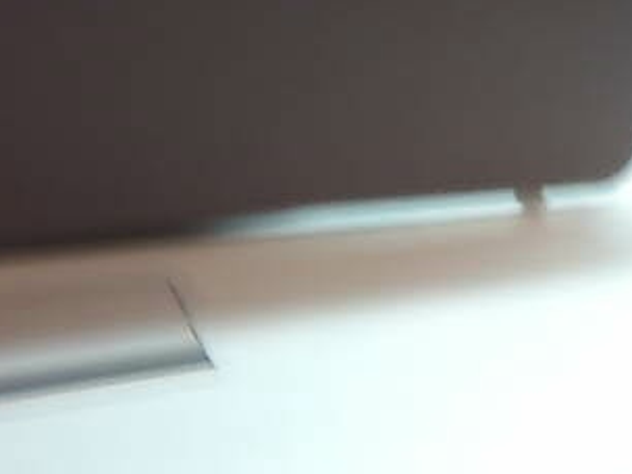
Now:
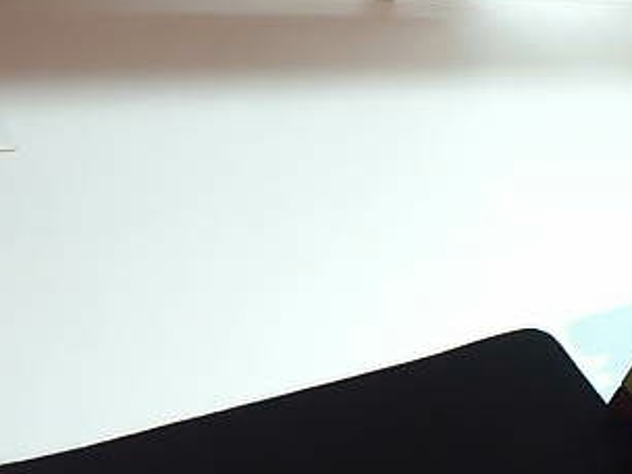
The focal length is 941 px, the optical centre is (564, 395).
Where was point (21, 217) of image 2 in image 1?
[244, 429]
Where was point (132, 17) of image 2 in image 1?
[327, 257]
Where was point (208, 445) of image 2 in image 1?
out of view
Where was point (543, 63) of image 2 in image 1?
out of view
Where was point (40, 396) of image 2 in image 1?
out of view
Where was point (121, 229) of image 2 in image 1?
[322, 432]
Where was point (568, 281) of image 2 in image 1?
out of view
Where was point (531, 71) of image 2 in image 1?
out of view
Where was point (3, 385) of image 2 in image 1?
out of view
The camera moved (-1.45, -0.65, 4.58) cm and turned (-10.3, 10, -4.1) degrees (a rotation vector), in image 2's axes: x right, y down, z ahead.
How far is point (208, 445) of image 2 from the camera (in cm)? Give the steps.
Same point in image 1: out of view, so can't triangulate
Depth by eye ≈ 42.6 cm
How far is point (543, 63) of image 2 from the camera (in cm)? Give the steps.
Same point in image 1: out of view, so can't triangulate
Depth by eye ≈ 78.1 cm
